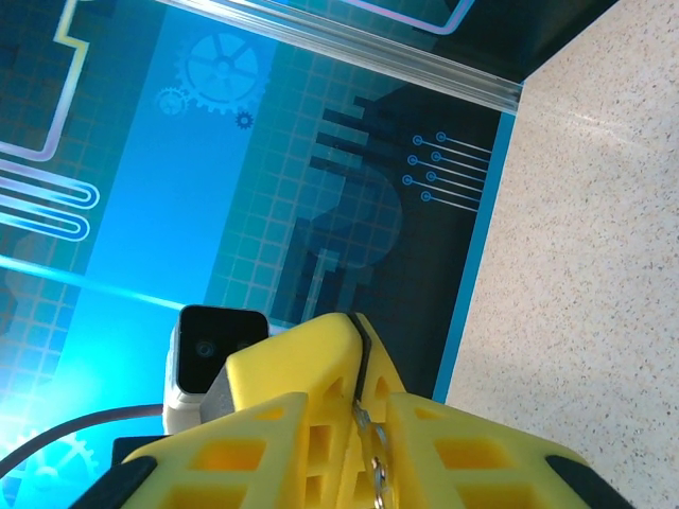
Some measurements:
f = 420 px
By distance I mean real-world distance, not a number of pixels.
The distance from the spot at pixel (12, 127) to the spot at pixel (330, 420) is 0.799 m.
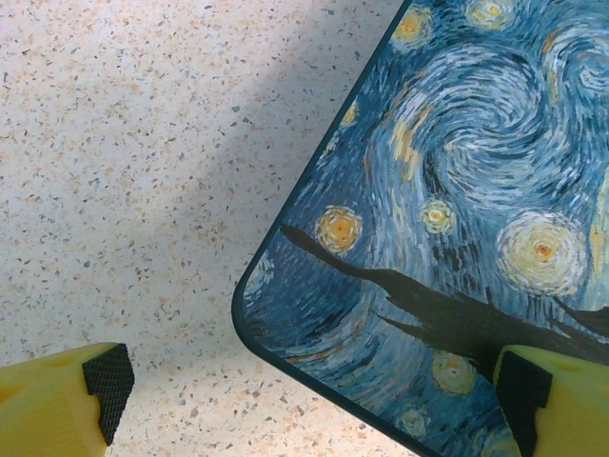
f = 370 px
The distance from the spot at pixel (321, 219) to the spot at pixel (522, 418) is 0.068 m.
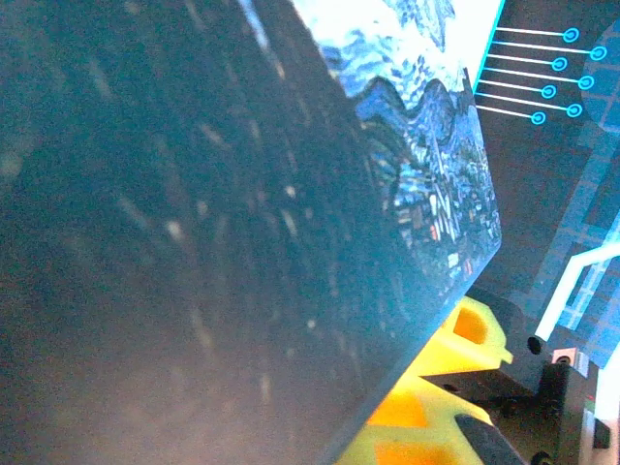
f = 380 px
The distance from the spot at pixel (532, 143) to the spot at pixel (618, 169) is 0.110 m.
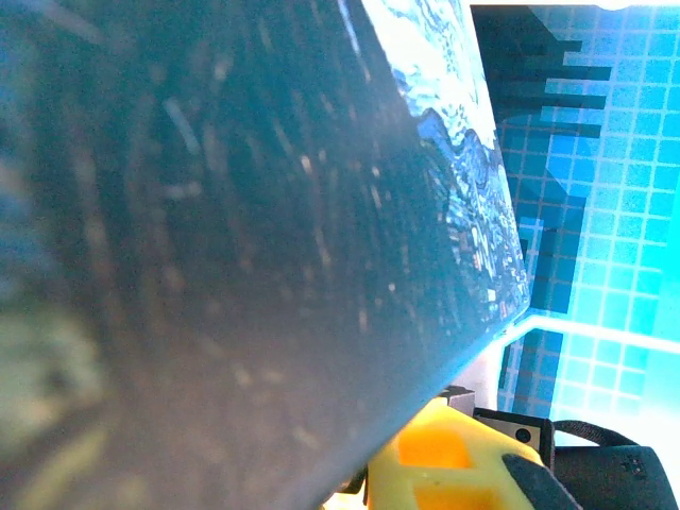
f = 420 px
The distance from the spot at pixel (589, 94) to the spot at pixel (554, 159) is 0.108 m.
